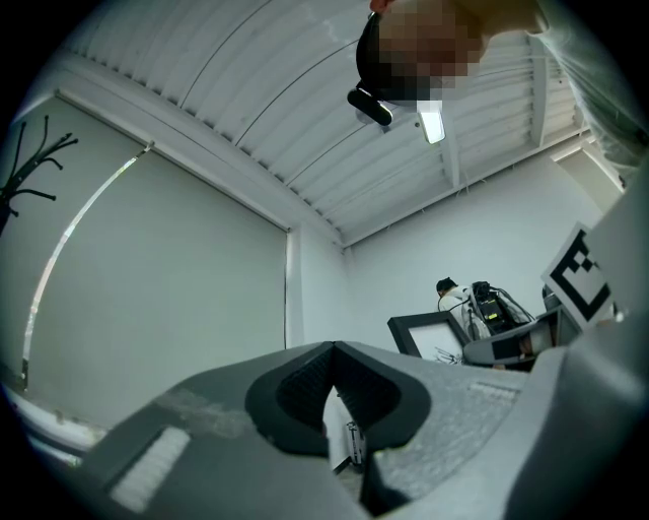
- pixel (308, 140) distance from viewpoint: 4.1 feet.
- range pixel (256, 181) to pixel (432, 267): 7.2 feet.
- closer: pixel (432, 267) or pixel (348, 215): Pixel (432, 267).
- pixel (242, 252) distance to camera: 4.0 feet.
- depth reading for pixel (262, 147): 4.1 feet.
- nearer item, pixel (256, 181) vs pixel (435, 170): Pixel (256, 181).
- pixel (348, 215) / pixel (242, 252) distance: 5.0 feet.
